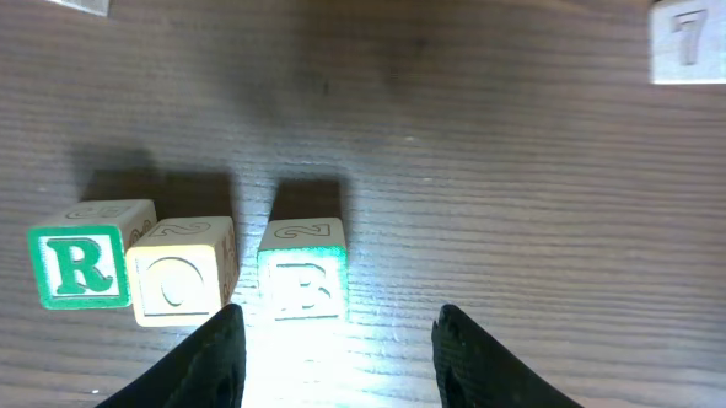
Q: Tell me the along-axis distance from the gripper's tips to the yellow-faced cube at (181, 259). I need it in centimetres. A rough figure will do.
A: 3 centimetres
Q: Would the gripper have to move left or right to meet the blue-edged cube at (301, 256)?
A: left
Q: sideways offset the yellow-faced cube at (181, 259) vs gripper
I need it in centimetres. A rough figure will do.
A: 5 centimetres to the left
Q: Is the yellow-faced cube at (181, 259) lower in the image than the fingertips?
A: no
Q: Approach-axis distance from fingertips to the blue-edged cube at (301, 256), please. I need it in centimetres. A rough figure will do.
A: 4 centimetres
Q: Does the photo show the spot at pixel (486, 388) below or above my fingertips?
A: below
